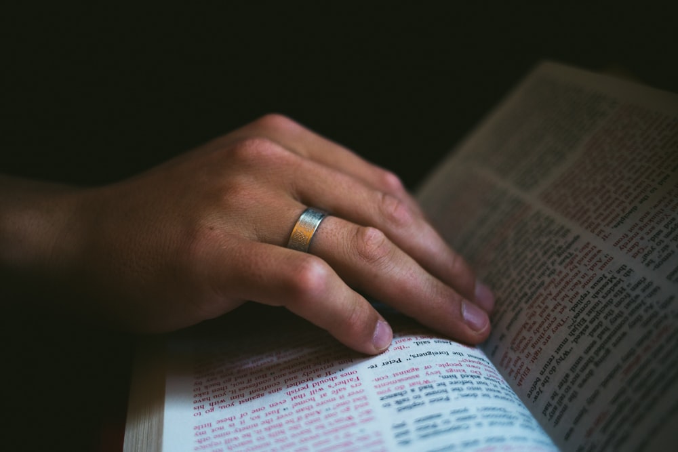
What is the longest measurement of the silver ring at pixel (305, 229)? Give it in inches.
Answer: Around 0.8 in long.
What depth would a depth sensor at the camera report for the silver ring at pixel (305, 229)? Give it in inches.
Answer: Close to 9.4 in.
